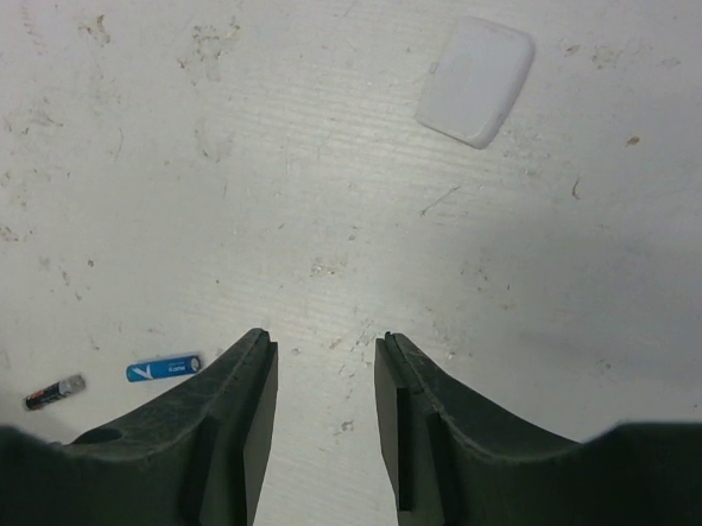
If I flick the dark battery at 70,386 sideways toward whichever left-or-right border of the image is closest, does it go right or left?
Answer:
Left.
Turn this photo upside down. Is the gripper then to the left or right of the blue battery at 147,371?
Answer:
Left.
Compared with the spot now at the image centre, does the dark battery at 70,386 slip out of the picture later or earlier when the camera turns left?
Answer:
Later.
